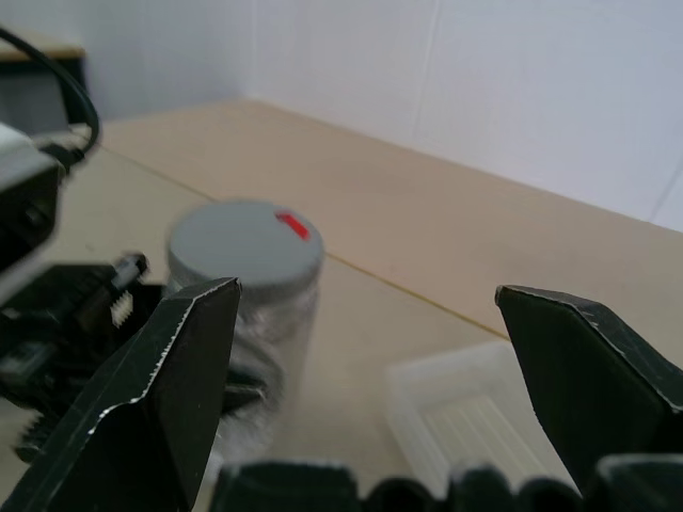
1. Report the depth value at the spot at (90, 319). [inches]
5.7 in
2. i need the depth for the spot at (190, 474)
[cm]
6.8 cm
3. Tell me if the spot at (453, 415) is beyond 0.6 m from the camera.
Nope
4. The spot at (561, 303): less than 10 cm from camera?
Yep
